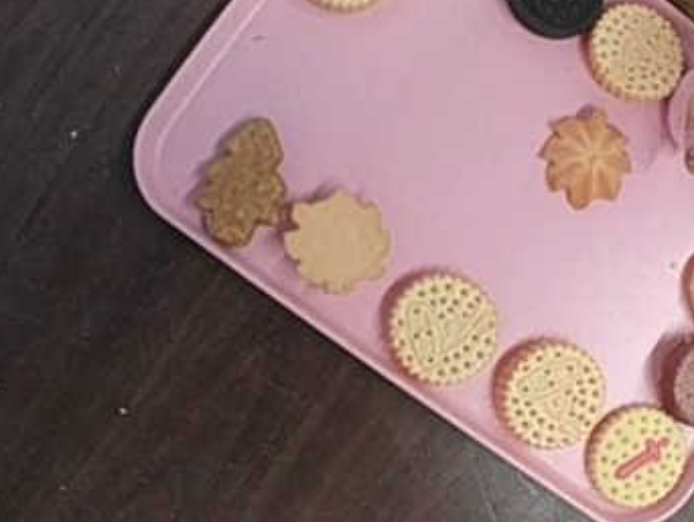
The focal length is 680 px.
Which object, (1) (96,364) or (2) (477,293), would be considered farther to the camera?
(1) (96,364)

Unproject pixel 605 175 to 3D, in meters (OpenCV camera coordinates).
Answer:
(0.115, -0.038, 0.288)

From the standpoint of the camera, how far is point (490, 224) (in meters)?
0.30

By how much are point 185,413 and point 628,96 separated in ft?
0.82

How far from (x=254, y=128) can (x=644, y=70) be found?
179 millimetres

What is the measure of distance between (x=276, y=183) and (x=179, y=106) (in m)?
0.06

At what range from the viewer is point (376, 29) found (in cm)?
30.3

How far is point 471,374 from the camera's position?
0.29 metres

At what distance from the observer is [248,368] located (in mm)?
304

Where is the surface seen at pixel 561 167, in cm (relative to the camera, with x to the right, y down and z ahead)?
(9.5, -4.2, 29.2)

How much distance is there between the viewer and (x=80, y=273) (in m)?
0.31

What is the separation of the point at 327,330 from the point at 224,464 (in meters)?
0.08

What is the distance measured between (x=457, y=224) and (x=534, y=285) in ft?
0.14

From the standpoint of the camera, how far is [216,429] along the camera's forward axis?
0.30m

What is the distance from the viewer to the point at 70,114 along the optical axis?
31.2 centimetres

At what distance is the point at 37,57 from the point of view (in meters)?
0.31

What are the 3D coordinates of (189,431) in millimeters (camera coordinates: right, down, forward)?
(-73, 79, 305)

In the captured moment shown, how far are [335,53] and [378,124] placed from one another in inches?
1.53

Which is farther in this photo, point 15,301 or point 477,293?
point 15,301

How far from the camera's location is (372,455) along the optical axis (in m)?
0.30
